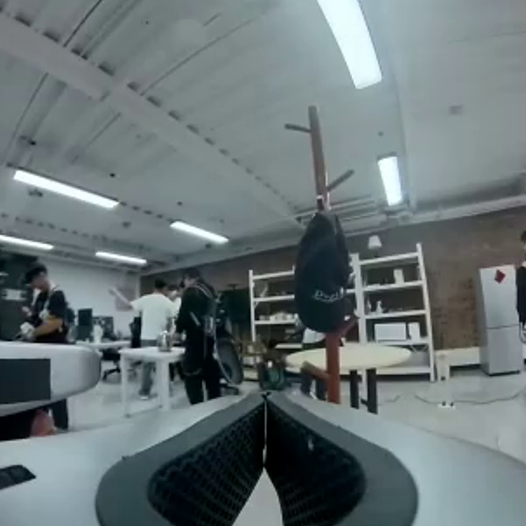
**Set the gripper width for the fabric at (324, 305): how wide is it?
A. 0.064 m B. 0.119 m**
B. 0.119 m

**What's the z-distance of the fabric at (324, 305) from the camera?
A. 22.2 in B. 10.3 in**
A. 22.2 in

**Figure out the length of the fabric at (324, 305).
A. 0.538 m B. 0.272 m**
B. 0.272 m

